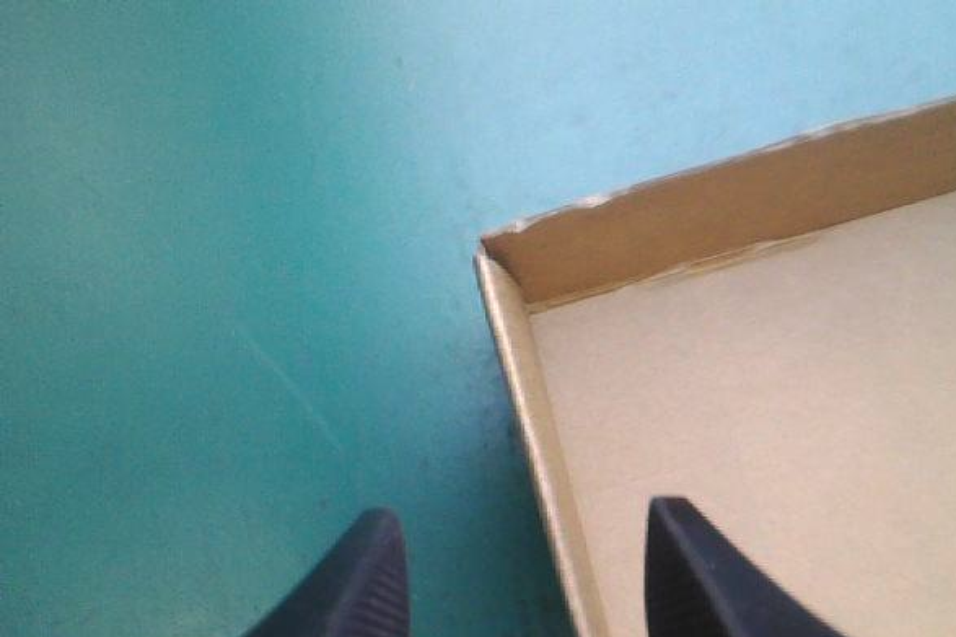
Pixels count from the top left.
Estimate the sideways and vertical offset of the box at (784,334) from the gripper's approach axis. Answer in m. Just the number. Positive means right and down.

0.097, 0.026

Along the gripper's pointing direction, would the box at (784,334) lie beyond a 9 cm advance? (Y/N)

Y

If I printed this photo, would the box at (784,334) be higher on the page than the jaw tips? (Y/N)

Y

